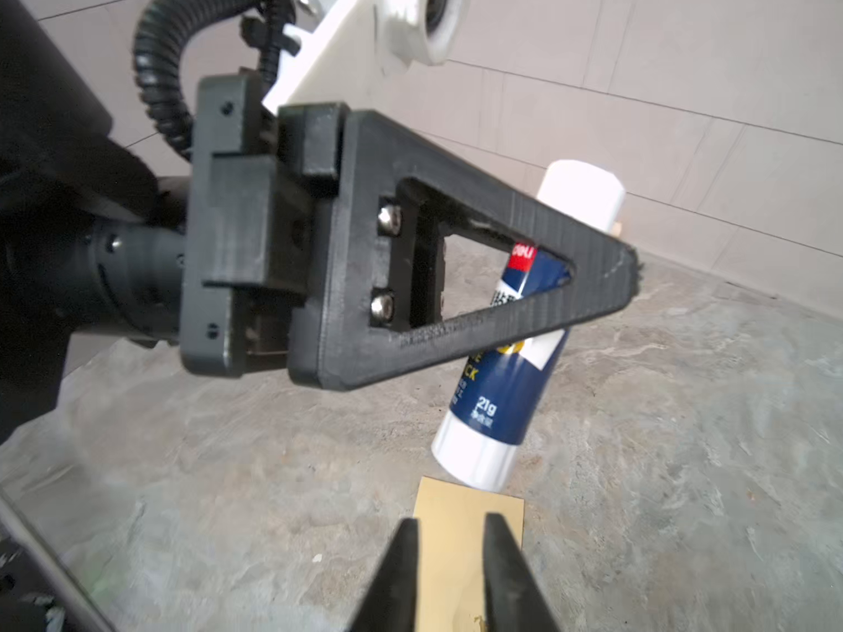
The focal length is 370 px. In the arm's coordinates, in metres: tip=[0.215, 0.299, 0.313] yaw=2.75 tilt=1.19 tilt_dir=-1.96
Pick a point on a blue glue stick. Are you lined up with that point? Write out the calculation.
Blue glue stick: pixel (505, 377)
Spot straight below the gripper: below the image
Error right in the image ≈ 0.019 m
Error up in the image ≈ 0.035 m
Image right, in the arm's axes = (cos(yaw), sin(yaw)) = (cos(2.75), sin(2.75)) = (-0.924, 0.382)
Image up, in the arm's axes = (-sin(yaw), cos(yaw)) = (-0.382, -0.924)
Move = error right × image right + error up × image up = 0.019 × (-0.924, 0.382) + 0.035 × (-0.382, -0.924) = (-0.031, -0.025) m
New position = tip + move = (0.215, 0.299) + (-0.031, -0.025) = (0.184, 0.274) m
Distance to move = √((-0.031)² + (-0.025)²) = 0.040 m
Lined up (within 0.02 m)? 0.040 ≥ 0.02, so no
